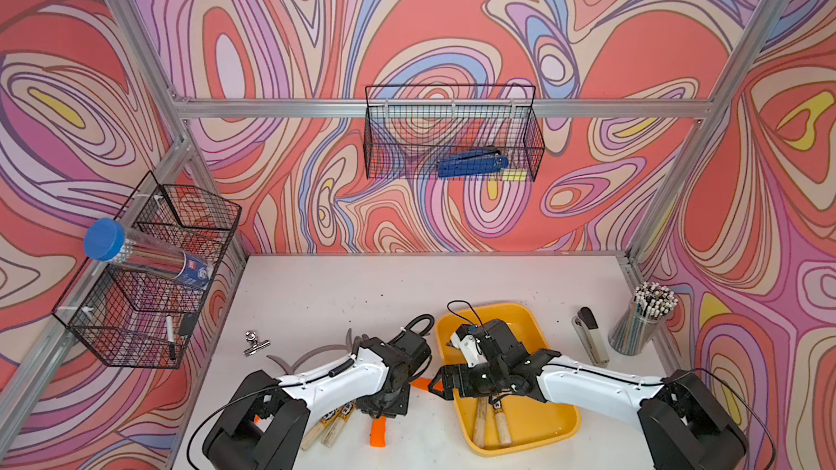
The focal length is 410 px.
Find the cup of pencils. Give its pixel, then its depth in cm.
(651, 302), 88.2 cm
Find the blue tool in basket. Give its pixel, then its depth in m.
(492, 159), 0.881 m
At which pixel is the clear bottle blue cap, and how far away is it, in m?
(106, 240), 0.634 m
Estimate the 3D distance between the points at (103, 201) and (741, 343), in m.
1.264
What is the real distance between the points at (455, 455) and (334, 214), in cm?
71.4
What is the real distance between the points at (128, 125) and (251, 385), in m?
0.646
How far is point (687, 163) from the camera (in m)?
1.009
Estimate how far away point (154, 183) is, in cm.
82.0
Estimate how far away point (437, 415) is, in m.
0.914
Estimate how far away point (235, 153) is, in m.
1.007
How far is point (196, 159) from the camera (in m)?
0.979
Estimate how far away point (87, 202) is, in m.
0.690
